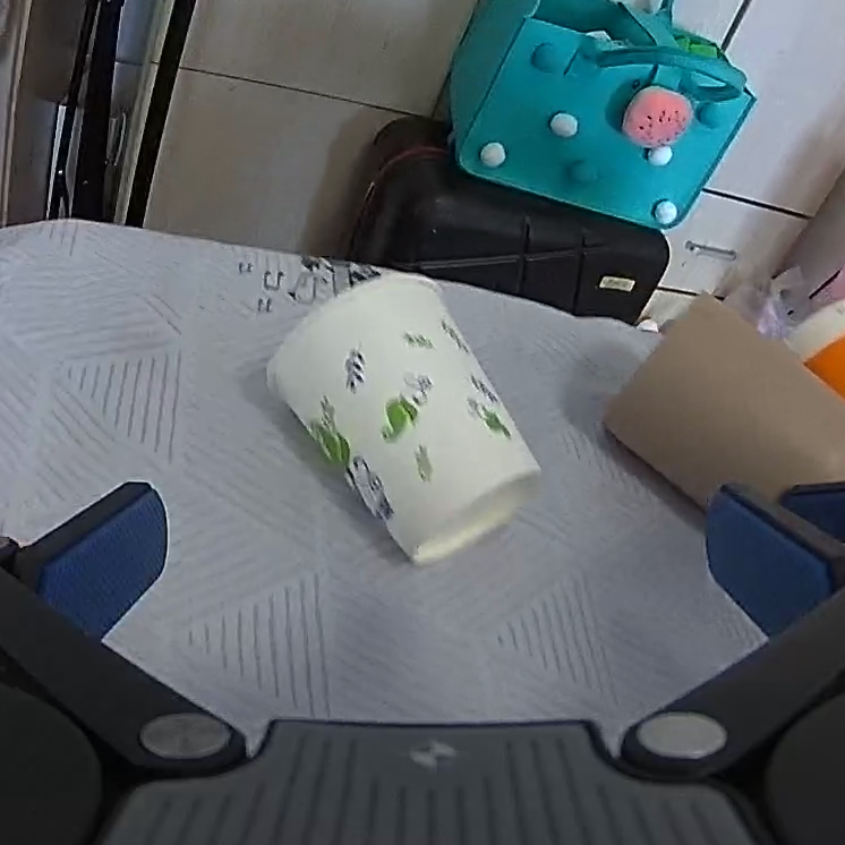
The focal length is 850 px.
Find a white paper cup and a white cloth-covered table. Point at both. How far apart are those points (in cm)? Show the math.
White paper cup: at (403, 419), depth ≈ 25.7 cm
White cloth-covered table: at (146, 389), depth ≈ 28.8 cm
Gap across the image ≈ 9.3 cm
Depth gap = 28.8 - 25.7 = 3.1 cm
Distance = sqrt(gap across the image^2 + depth gap^2) = sqrt(9.3^2 + 3.1^2) = 9.8 cm
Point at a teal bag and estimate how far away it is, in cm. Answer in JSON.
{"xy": [588, 105], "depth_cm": 81.9}
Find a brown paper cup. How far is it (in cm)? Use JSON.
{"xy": [741, 417], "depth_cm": 31.7}
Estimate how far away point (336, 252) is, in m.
1.103
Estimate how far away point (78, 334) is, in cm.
29.0
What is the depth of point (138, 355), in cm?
29.8
